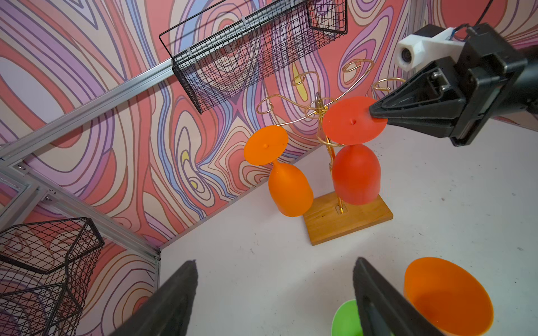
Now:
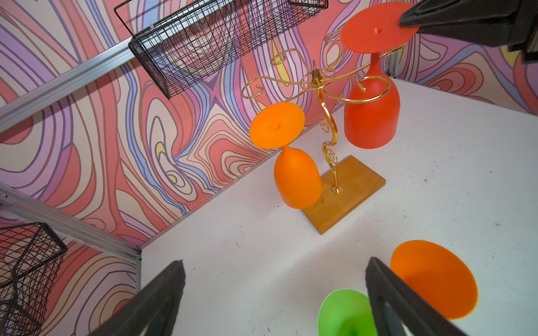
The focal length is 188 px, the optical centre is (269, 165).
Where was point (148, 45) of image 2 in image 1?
[183, 65]
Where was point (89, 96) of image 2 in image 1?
[130, 108]
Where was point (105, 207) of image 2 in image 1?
[133, 208]
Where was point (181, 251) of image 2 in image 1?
[197, 252]
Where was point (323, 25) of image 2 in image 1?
[341, 49]
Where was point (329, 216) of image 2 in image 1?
[344, 229]
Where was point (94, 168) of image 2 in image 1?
[127, 172]
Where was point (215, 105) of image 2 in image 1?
[237, 118]
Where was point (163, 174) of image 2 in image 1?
[186, 180]
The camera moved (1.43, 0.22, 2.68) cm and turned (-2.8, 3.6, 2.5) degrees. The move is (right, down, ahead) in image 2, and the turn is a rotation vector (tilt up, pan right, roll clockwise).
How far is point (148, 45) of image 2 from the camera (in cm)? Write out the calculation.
Match in image 1: (183, 65)
Lens distortion: small, but non-square pixels can throw off triangulation
Depth by eye ≈ 39.8 cm
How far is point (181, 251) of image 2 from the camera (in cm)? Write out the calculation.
Match in image 1: (197, 252)
Lens distortion: small, but non-square pixels can throw off triangulation
Depth by eye ≈ 58.9 cm
